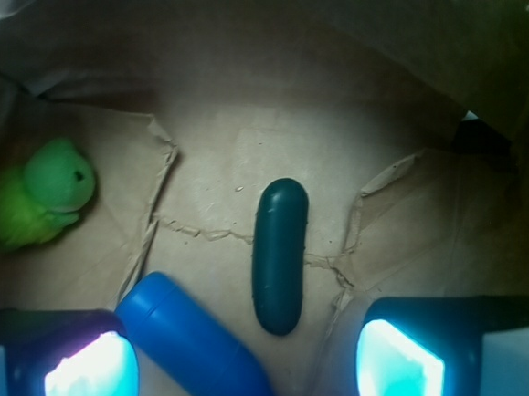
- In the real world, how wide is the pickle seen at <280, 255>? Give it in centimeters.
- 2.4 centimeters
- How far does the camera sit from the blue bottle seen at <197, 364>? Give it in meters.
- 0.130 meters
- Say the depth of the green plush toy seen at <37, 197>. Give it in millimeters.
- 143 millimeters
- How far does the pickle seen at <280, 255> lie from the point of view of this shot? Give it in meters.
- 0.137 meters
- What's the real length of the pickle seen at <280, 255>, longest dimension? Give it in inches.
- 2.8 inches
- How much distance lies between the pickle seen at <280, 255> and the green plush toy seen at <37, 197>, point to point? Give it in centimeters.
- 12.0 centimeters
